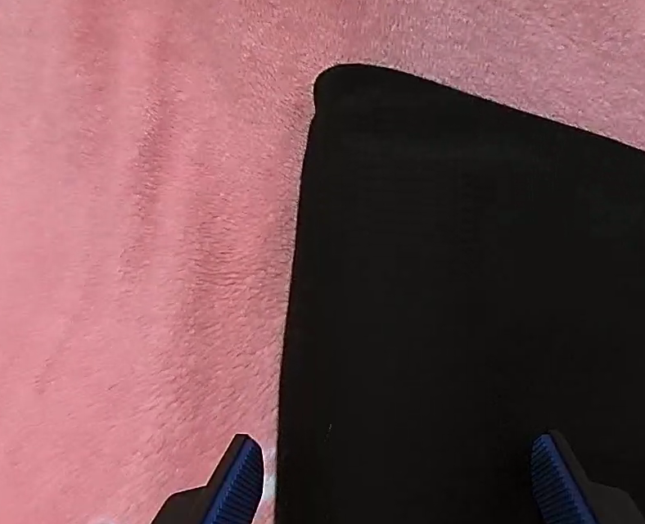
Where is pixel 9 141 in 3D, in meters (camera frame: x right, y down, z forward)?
(-0.192, -0.077, 0.259)

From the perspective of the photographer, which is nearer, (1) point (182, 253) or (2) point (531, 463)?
(2) point (531, 463)

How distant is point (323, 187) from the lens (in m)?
0.168

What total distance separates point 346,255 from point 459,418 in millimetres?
58

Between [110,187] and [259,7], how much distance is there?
0.116 m

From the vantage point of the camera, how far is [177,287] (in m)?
0.194

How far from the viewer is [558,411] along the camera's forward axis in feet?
0.392

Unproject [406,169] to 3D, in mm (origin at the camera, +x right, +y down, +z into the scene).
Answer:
(26, -30, 159)

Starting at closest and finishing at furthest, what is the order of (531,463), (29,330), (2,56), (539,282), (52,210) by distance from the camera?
(531,463) → (539,282) → (29,330) → (52,210) → (2,56)

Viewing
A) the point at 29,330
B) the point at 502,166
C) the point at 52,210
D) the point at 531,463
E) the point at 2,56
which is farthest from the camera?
the point at 2,56

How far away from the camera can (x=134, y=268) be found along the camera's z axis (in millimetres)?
202

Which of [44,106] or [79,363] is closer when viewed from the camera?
[79,363]

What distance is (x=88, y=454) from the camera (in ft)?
0.500

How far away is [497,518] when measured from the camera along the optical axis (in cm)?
10.8

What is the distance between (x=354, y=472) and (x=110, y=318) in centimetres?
12.0

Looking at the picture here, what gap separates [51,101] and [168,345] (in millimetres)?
180

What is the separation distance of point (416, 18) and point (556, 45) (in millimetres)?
71

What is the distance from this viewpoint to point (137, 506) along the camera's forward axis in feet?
0.453

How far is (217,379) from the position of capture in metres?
0.168

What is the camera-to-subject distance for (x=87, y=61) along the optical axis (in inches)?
9.98

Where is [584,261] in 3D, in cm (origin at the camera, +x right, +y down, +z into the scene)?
(7.8, -0.1, 13.9)

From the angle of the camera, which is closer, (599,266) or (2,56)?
(599,266)

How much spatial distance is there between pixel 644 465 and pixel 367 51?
21.1 cm
